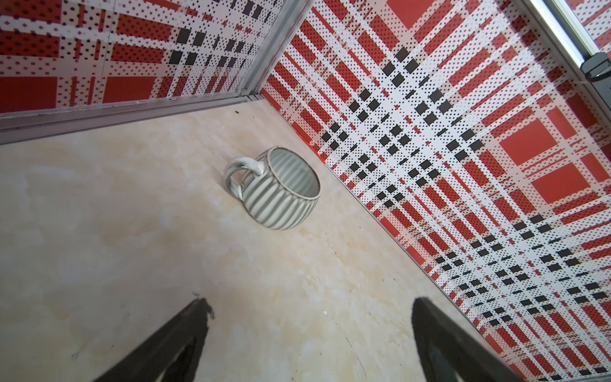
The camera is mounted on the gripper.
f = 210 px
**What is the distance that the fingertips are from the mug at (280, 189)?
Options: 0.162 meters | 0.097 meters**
0.162 meters

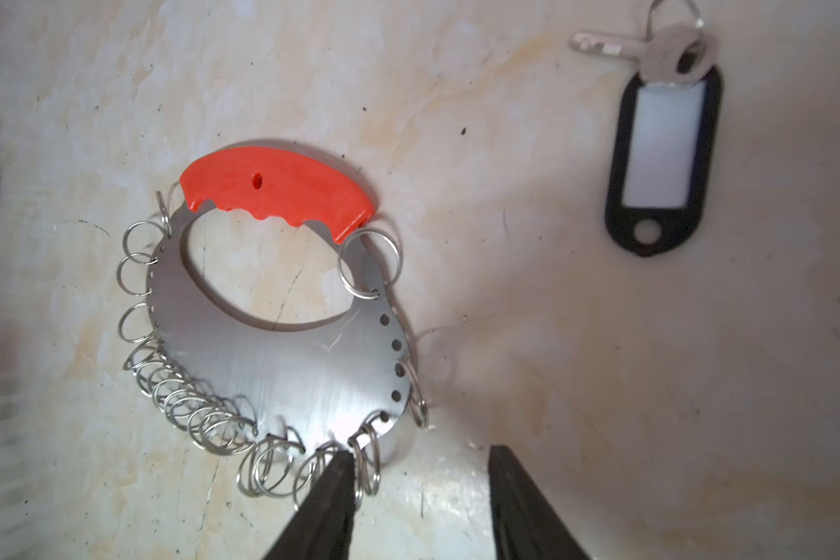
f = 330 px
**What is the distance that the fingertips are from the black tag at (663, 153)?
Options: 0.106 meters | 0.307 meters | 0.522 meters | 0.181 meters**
0.106 meters

